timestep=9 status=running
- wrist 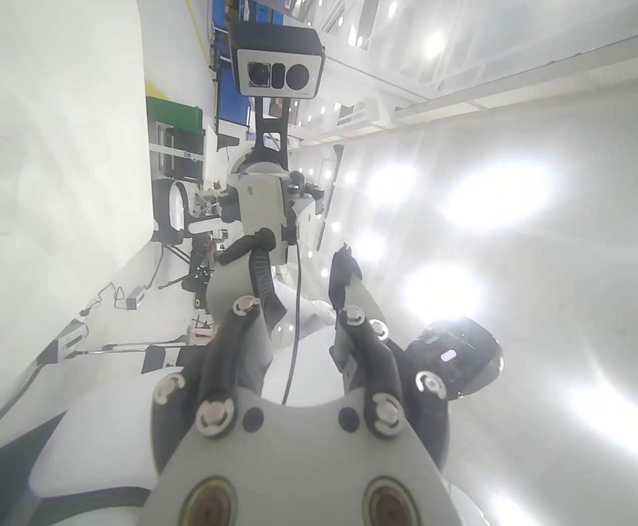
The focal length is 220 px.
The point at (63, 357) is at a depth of 126 centimetres.
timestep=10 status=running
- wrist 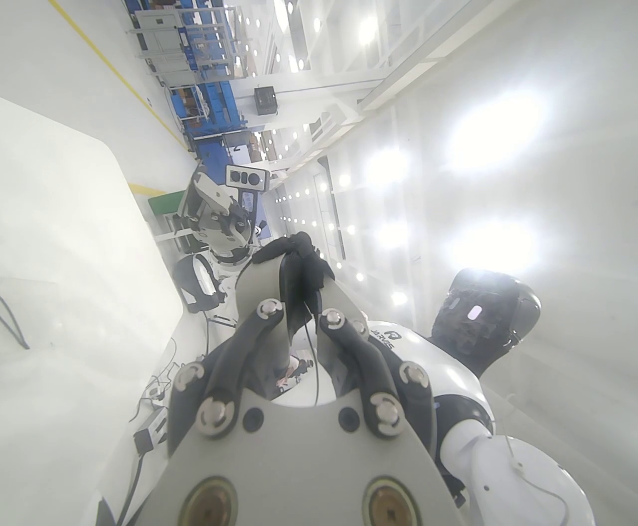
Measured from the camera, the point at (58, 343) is 34 centimetres away.
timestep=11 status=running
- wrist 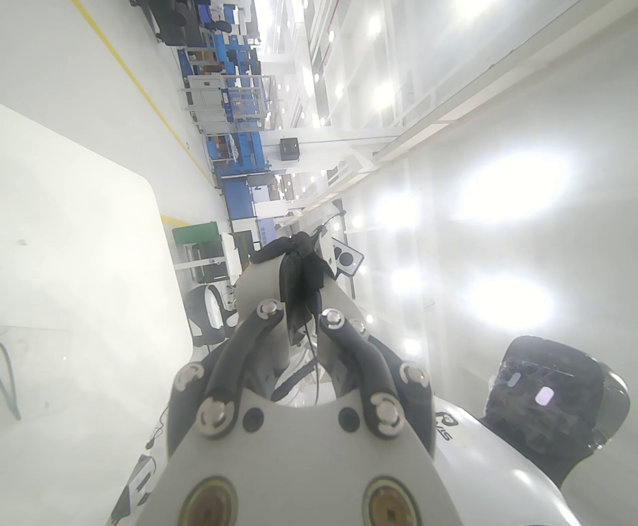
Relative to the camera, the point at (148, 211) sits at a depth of 57 centimetres.
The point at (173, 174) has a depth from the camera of 287 centimetres.
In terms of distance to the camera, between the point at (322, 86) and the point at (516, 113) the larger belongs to the point at (322, 86).
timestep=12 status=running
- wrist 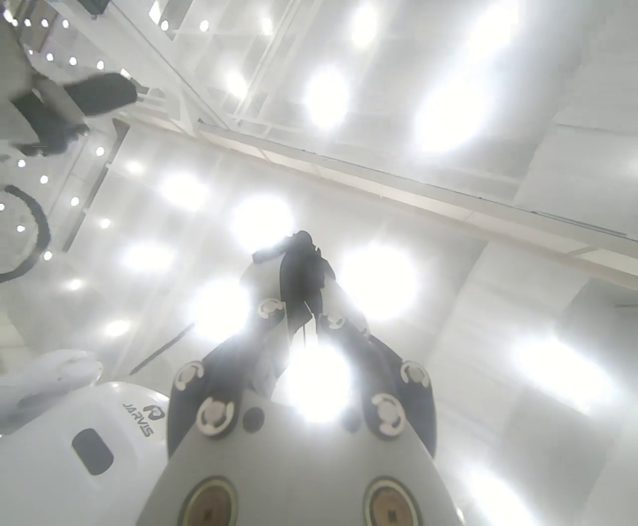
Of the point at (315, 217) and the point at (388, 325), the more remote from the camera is the point at (315, 217).
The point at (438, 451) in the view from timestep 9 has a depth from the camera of 6 centimetres.
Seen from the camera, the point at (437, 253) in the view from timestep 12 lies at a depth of 231 centimetres.
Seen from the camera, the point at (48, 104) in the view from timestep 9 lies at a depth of 31 centimetres.
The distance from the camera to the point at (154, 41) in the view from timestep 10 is 388 centimetres.
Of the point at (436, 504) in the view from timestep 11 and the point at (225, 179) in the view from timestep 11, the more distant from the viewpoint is the point at (225, 179) in the view from timestep 11.
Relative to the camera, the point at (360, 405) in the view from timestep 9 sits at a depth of 6 centimetres.
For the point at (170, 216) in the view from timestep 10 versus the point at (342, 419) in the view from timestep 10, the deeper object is the point at (170, 216) in the view from timestep 10.
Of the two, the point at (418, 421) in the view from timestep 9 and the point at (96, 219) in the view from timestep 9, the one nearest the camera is the point at (418, 421) in the view from timestep 9.
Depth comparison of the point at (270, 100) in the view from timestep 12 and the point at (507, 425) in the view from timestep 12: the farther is the point at (270, 100) in the view from timestep 12.
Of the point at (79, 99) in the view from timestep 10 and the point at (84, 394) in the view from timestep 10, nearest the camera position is the point at (84, 394) in the view from timestep 10.
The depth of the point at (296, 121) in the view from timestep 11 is 633 centimetres.
